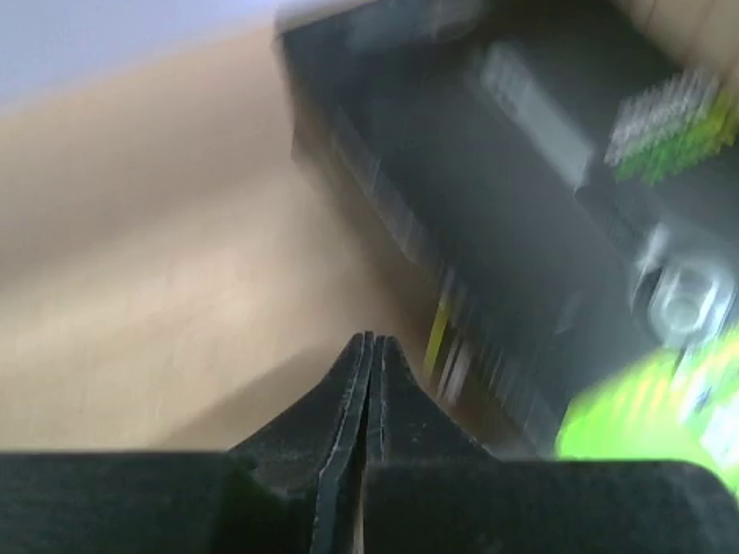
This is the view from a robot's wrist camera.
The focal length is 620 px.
From where the picture was taken, the surface at (711, 131) is about 6 inches away.
The distance from the camera to the surface at (368, 81) is 6 inches.
The segment joining the surface at (118, 136) and the surface at (551, 258) has a length of 6 inches.
Along the camera's viewing axis, the surface at (551, 258) is 5 inches out.
